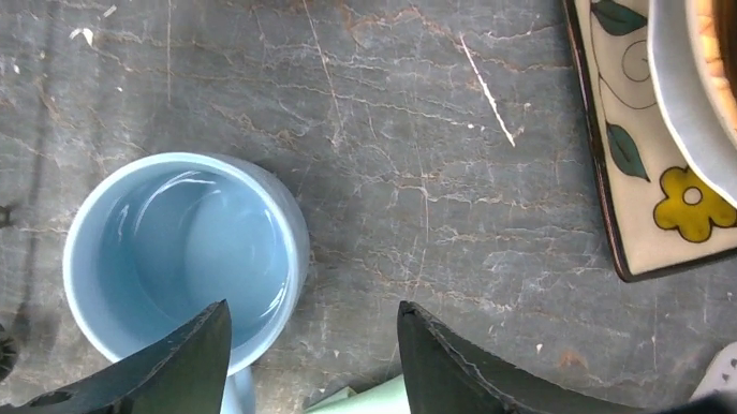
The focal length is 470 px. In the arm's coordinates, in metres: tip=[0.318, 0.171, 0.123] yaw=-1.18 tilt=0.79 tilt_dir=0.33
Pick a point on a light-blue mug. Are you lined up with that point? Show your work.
Light-blue mug: pixel (189, 231)
Spot straight below the gripper: (308, 286)
Offset right in the picture ≈ -0.063 m
Offset up in the picture ≈ 0.022 m
Picture right, in the arm's axes = (cos(yaw), sin(yaw)) = (cos(-1.18), sin(-1.18)) = (0.381, -0.925)
Picture up, in the arm's axes = (-sin(yaw), cos(yaw)) = (0.925, 0.381)
Move = offset right · picture right + offset up · picture up = -0.063 · (0.381, -0.925) + 0.022 · (0.925, 0.381) = (-0.004, 0.067) m
Target = tip + move = (0.318, 0.171) + (-0.004, 0.067) = (0.314, 0.238) m
Distance to move = √((-0.004)² + 0.067²) = 0.067 m
Lined up (within 0.02 m)? 0.067 ≥ 0.02, so no
